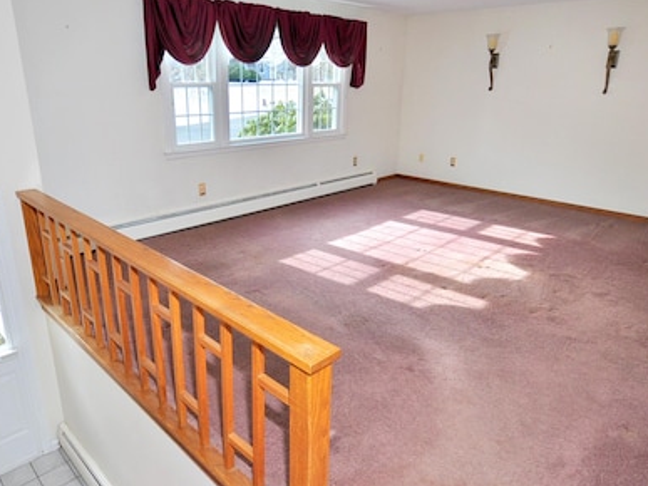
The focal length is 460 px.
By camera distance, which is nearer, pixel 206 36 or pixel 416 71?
pixel 206 36

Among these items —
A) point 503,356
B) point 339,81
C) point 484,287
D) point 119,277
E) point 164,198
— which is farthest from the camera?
point 339,81

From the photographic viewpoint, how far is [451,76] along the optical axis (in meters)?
5.96

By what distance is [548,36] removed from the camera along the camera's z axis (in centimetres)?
513

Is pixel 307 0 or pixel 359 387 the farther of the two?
pixel 307 0

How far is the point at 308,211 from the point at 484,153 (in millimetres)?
2486

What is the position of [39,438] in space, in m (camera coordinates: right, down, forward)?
(-1.97, 1.33, 3.16)

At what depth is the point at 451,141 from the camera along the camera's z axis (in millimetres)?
6192

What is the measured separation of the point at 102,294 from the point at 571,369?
94.6 inches

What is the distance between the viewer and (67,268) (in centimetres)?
255

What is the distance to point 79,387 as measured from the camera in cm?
286

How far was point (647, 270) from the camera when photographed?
380cm

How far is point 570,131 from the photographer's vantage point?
525 cm

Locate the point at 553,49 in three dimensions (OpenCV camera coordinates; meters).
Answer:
(2.51, -2.15, 5.13)

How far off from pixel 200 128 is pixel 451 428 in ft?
11.1

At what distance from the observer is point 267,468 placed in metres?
1.83

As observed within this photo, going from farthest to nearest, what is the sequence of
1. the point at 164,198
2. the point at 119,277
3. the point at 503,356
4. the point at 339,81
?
the point at 339,81 > the point at 164,198 > the point at 503,356 > the point at 119,277

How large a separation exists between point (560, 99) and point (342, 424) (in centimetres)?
470

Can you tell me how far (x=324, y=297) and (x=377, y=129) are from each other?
12.2ft

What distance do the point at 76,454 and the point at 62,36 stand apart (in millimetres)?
2944

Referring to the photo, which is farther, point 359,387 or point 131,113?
point 131,113

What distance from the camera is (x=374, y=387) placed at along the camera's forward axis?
2308mm

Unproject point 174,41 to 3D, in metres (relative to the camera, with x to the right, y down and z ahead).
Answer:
(-1.26, -1.71, 3.72)
